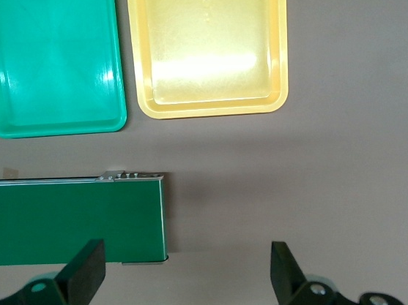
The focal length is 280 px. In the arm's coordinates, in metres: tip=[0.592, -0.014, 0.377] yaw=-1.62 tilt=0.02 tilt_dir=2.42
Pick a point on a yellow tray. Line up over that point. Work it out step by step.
Yellow tray: pixel (206, 71)
Spot straight below the gripper: (203, 151)
Gap right in the picture: about 0.007 m
Gap up in the picture: about 0.149 m
Picture right, in the arm's axes = (cos(yaw), sin(yaw)) = (cos(-1.62), sin(-1.62)) = (-0.049, -0.999)
Picture up, in the arm's axes = (-sin(yaw), cos(yaw)) = (0.999, -0.049)
Move = gap right * picture right + gap up * picture up = 0.007 * (-0.049, -0.999) + 0.149 * (0.999, -0.049) = (0.149, -0.014) m
Target = tip + move = (0.592, -0.014) + (0.149, -0.014) = (0.741, -0.028) m
Length of the move = sqrt(0.149^2 + (-0.014)^2) = 0.150 m
Lined up to begin with (within 0.02 m)? 0.150 >= 0.02, so no
